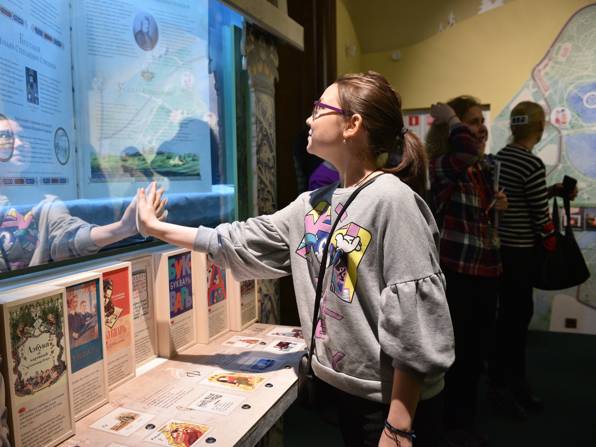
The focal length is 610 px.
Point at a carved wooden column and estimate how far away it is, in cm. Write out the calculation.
Position in the image: (264, 142)
Opposite edges: (254, 26), (270, 322)
Span in pixels = sqrt((270 - 254)**2 + (322 - 26)**2) = 296 px
Actual span ~ 89.4 cm
Depth = focal length * actual span / span in pixels = 610 * 89.4 / 296 = 184.2 cm
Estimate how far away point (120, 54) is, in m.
1.371
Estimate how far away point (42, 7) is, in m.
1.186
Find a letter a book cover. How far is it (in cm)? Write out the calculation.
Position in the image: (119, 323)
Opposite edges: (116, 264), (120, 384)
Span in pixels = sqrt((120 - 116)**2 + (384 - 264)**2) = 120 px
Actual span ~ 25.9 cm
Depth = focal length * actual span / span in pixels = 610 * 25.9 / 120 = 131.7 cm
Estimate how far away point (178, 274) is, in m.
1.495
